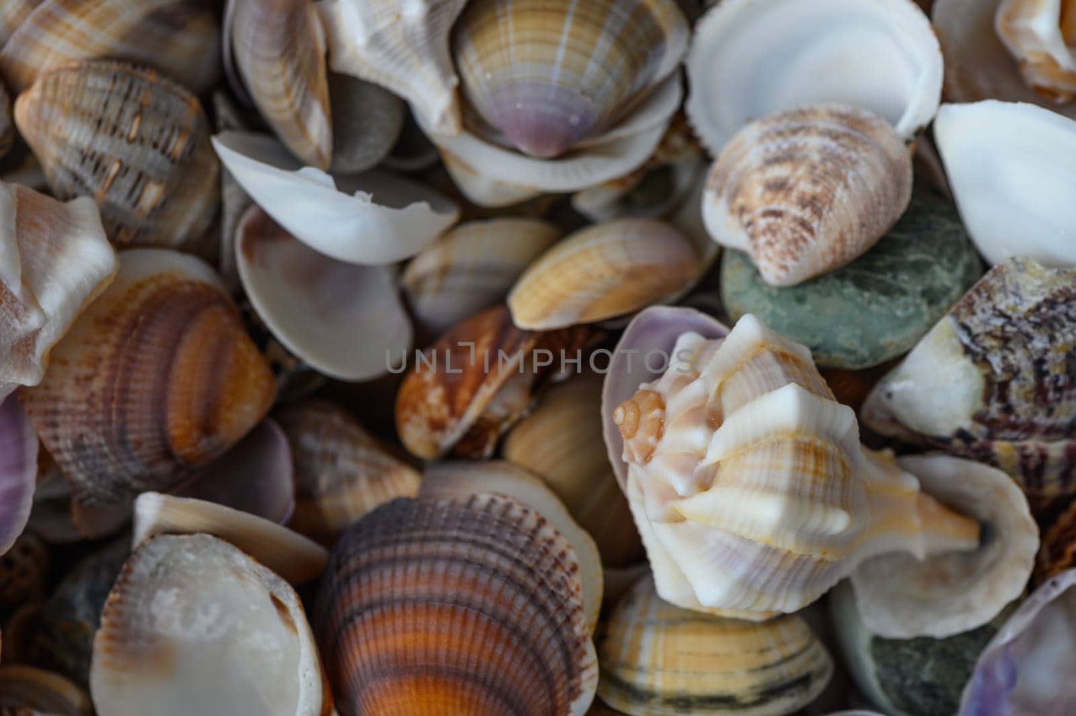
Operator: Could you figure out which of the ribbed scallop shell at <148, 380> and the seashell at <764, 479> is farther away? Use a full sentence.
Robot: Given the ribbed scallop shell at <148, 380> and the seashell at <764, 479>, the farther one from the lens is the ribbed scallop shell.
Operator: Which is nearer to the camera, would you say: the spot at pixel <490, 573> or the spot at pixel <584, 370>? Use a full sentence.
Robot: For the spot at pixel <490, 573> versus the spot at pixel <584, 370>, closer to the camera is the spot at pixel <490, 573>.
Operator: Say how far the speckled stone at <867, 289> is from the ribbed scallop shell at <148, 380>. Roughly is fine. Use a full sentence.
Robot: Measured point to point, the speckled stone at <867, 289> and the ribbed scallop shell at <148, 380> are 10 cm apart.
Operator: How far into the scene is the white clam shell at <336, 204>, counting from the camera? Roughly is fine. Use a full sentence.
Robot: The distance between the lens and the white clam shell at <336, 204> is 16 cm.
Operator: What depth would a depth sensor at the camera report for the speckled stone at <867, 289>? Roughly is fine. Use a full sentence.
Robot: From the lens, the speckled stone at <867, 289> is about 17 cm away.
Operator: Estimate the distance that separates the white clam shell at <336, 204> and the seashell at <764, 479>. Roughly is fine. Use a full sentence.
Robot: The Euclidean distance from the white clam shell at <336, 204> to the seashell at <764, 479> measures 7 cm.
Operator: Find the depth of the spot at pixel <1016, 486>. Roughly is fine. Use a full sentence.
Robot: The camera is separated from the spot at pixel <1016, 486> by 17 cm.
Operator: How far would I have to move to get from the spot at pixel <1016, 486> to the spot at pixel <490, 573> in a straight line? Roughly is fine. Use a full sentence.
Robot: In the real scene, the spot at pixel <1016, 486> and the spot at pixel <490, 573> are separated by 7 cm, point to point.
